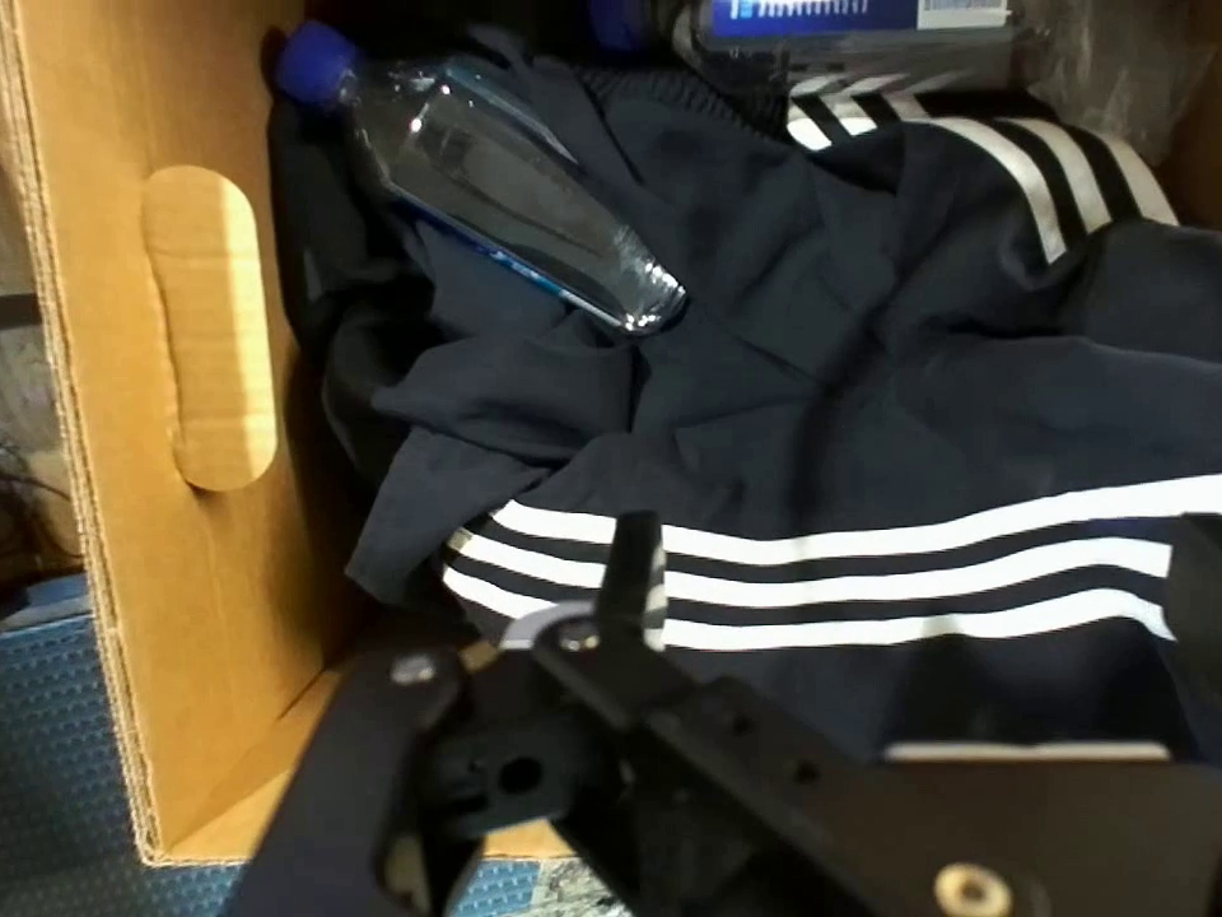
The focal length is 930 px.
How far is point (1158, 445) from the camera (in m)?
0.247
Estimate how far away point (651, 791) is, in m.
0.095
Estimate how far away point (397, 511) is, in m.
0.339
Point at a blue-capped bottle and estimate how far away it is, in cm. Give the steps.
Location: (456, 150)
Opposite edges: (437, 222), (539, 120)
Size in pixels = √((539 − 437)² + (222 − 120)²) = 144 px
True size ≈ 5.9 cm
Depth = focal length × true size / size in pixels = 930 × 5.9 / 144 = 38.1 cm
